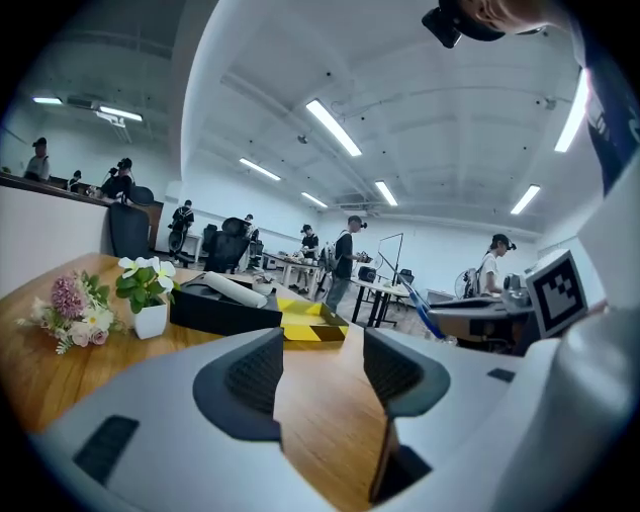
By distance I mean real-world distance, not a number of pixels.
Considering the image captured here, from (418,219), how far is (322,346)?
5244mm

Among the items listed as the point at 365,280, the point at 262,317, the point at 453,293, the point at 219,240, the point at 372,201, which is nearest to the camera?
the point at 262,317

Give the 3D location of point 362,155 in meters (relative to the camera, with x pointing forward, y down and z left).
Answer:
(3.353, -2.527, -1.057)

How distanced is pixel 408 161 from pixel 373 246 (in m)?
2.848

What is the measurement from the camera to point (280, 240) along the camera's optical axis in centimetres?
545.0

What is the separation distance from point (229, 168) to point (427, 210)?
6.387 meters

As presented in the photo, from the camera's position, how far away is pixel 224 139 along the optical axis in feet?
9.994

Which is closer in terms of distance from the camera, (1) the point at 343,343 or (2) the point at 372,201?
(1) the point at 343,343

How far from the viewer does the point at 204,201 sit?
3708 millimetres

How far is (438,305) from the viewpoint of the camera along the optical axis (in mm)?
175

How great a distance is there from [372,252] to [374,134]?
352.4cm

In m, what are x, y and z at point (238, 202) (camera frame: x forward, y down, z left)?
(4.401, -1.695, 2.608)

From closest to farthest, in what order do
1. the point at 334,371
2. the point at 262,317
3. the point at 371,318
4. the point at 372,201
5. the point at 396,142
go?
the point at 334,371
the point at 262,317
the point at 371,318
the point at 396,142
the point at 372,201

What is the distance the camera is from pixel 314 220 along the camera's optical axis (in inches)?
250.42

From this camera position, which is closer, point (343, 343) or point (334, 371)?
point (334, 371)

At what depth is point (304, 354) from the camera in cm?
30.7

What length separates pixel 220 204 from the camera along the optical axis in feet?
13.309

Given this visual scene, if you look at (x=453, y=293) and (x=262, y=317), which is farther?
(x=453, y=293)

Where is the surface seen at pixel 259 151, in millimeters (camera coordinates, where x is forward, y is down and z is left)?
(3632, -2930, 1699)

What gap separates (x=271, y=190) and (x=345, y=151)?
2.965 metres

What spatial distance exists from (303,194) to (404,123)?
3756mm

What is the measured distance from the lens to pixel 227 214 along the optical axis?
425.1 cm

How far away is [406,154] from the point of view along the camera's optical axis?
288.6cm
